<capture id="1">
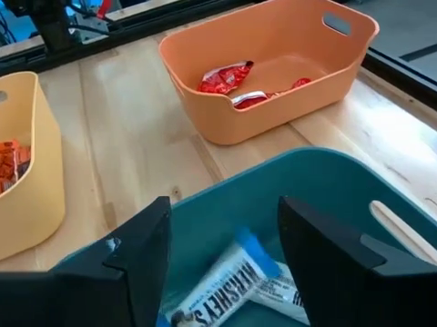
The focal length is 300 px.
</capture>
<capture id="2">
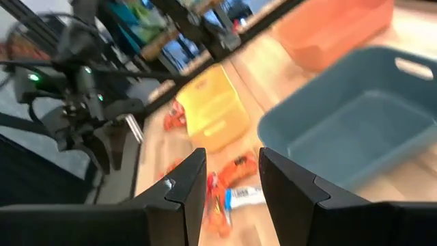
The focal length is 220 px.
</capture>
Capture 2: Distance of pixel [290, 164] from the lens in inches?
3.3 inches
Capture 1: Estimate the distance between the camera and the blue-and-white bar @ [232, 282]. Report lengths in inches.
7.7 inches
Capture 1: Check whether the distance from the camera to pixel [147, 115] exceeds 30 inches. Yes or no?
no
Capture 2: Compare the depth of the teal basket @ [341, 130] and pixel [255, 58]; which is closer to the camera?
the teal basket @ [341, 130]
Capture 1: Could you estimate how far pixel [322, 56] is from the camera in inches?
14.4 inches
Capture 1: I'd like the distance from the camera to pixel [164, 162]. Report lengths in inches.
12.2 inches
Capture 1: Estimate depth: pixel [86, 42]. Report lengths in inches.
19.6 inches
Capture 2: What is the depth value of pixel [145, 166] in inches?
23.1 inches
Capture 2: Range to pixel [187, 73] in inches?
30.4 inches
